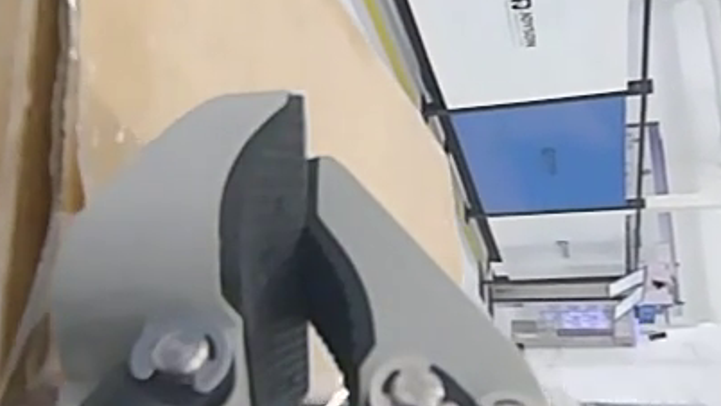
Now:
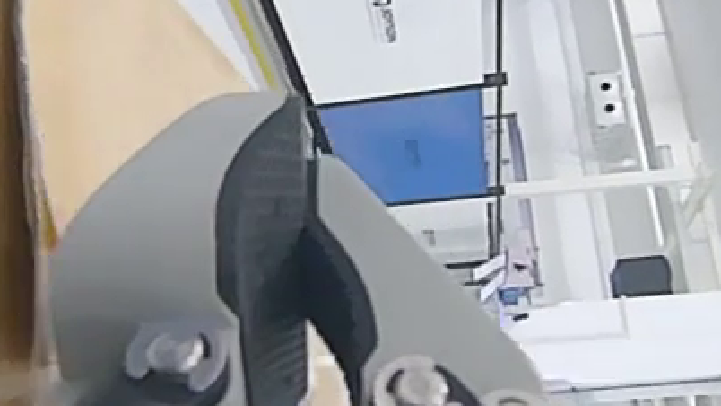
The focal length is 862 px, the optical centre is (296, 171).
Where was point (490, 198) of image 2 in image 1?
[629, 210]
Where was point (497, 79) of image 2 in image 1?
[642, 87]
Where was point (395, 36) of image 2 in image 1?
[534, 41]
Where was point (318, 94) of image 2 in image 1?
[451, 98]
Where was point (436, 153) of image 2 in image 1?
[574, 162]
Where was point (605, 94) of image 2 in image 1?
out of view
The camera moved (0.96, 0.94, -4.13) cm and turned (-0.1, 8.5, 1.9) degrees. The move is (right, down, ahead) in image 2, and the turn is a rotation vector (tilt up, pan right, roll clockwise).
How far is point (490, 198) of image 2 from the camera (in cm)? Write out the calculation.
Match in image 1: (629, 210)
Lens distortion: small
Corrected for the turn = (629, 210) rotated by (0.1, -8.5, -1.9) degrees = (490, 198)
Disparity in x = 490 - 490 = 0 px, too small to triangulate
Depth: about 539.5 cm
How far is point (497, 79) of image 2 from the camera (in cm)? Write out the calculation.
Match in image 1: (642, 87)
Lens distortion: small
Corrected for the turn = (642, 87) rotated by (0.1, -8.5, -1.9) degrees = (498, 81)
Disparity in y = 81 - 79 = 2 px, too small to triangulate
Depth: about 446.3 cm
